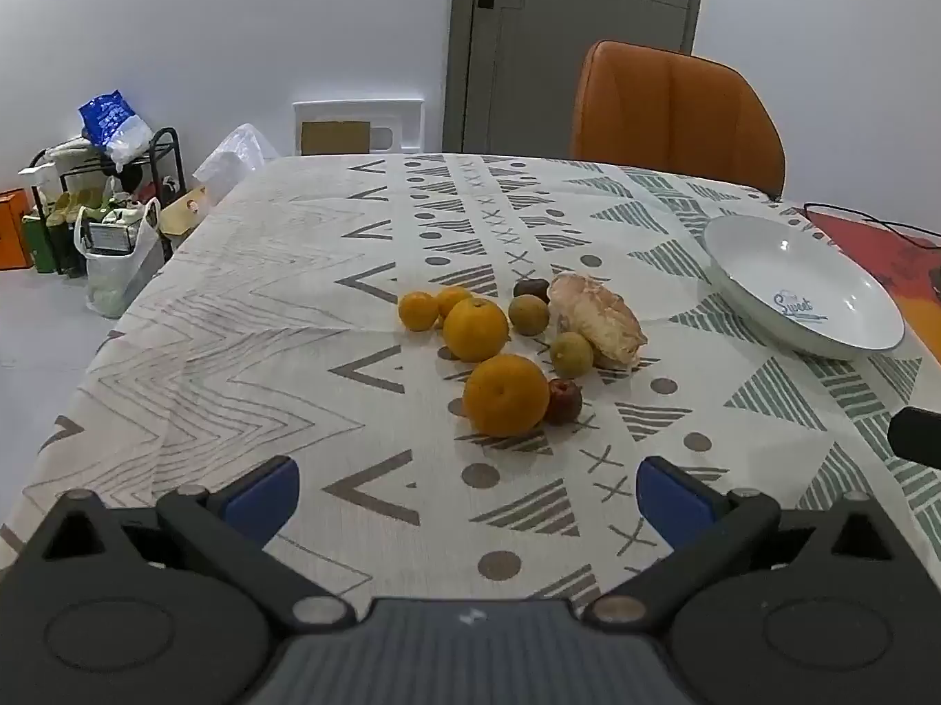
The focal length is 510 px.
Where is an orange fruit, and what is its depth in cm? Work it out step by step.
Position in the image: (507, 393)
Edges: (463, 399), (549, 391)
Apparent span = √((549 - 463)² + (399 - 391)²) = 86 px
True span ≈ 4.3 cm
Depth = focal length × true span / apparent span = 510 × 4.3 / 86 = 25.5 cm
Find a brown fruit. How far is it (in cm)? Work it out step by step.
Position in the image: (564, 396)
Edges: (561, 424), (567, 379)
Apparent span = √((567 - 561)² + (424 - 379)²) = 45 px
True span ≈ 2.4 cm
Depth = focal length × true span / apparent span = 510 × 2.4 / 45 = 27.2 cm
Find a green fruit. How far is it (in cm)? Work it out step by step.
Position in the image: (572, 353)
Edges: (561, 333), (581, 374)
Apparent span = √((581 - 561)² + (374 - 333)²) = 46 px
True span ≈ 2.7 cm
Depth = focal length × true span / apparent span = 510 × 2.7 / 46 = 29.9 cm
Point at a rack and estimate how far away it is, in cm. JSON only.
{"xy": [159, 148], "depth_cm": 150.2}
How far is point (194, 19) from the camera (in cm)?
132.1
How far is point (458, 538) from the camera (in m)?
0.21
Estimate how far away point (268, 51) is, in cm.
145.2
